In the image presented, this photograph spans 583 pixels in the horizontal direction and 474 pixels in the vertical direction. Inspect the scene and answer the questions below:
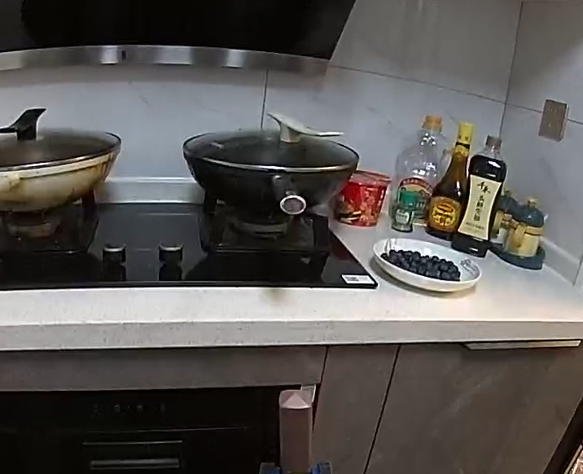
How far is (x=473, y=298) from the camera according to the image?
843 mm

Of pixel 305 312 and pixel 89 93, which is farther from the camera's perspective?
pixel 89 93

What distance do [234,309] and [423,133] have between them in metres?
0.756

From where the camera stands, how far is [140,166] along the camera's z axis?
1143 mm

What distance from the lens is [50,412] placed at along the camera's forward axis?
0.659 m

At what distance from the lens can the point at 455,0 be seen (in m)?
1.172

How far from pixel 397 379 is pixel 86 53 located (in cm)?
90.8

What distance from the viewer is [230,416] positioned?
73.9cm

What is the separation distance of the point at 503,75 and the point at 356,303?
2.977 ft

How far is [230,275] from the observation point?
78.6cm

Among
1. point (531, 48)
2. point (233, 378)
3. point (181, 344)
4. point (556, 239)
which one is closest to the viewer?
point (181, 344)

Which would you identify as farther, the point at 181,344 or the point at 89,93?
the point at 89,93

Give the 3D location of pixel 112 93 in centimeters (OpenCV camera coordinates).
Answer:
(-40.0, -34.4, 107.1)

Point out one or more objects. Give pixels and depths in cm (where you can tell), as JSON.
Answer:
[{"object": "brown chopstick", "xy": [295, 462]}, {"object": "kitchen counter", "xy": [213, 323], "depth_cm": 65.9}]

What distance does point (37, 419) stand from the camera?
0.658 m

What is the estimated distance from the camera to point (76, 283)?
0.715 meters

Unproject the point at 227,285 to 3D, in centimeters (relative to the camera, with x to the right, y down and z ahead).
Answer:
(-9.8, 7.3, 76.3)

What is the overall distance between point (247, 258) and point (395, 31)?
72.5 centimetres
